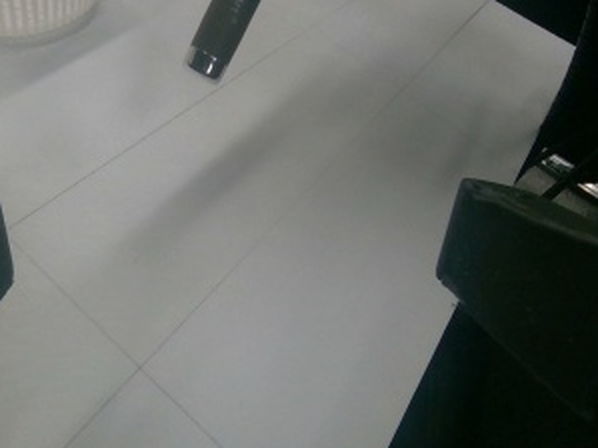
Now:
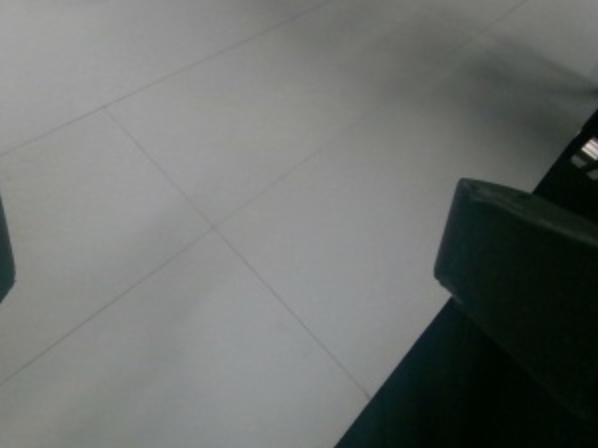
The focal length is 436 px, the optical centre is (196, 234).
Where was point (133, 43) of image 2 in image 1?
[36, 146]
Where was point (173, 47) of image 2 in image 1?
[83, 144]
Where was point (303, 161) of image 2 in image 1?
[237, 262]
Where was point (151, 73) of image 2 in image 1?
[59, 180]
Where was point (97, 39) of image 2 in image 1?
out of view
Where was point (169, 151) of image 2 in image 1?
[83, 277]
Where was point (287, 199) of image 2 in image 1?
[222, 314]
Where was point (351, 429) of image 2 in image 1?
out of view
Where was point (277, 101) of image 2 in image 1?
[204, 193]
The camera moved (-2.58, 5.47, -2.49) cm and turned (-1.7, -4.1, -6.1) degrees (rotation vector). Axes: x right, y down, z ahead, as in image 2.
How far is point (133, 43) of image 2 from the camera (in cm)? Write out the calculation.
Same point in image 1: (36, 146)
Lens distortion: small
Without the rotation = (36, 146) rotated by (1.7, 4.1, 6.1) degrees = (80, 120)
Parallax in y = 120 − 43 = 77 px
Pixels from centre = 120 − 234 = -114 px
Depth = (focal length × move down − pixels from centre × move ahead) / parallax = (436 × 5.47 − (-114) × (-2.49)) / 77 = (2384.92 − 283.86) / 77 = 2101.06 / 77 = 27.3 cm
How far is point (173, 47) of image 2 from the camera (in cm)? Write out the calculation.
Same point in image 1: (83, 144)
Lens distortion: small
Without the rotation = (83, 144) rotated by (1.7, 4.1, 6.1) degrees = (126, 122)
Parallax in y = 122 − 47 = 75 px
Pixels from centre = 122 − 234 = -112 px
Depth = (focal length × move down − pixels from centre × move ahead) / parallax = (436 × 5.47 − (-112) × (-2.49)) / 75 = (2384.92 − 278.88) / 75 = 2106.04 / 75 = 28.1 cm
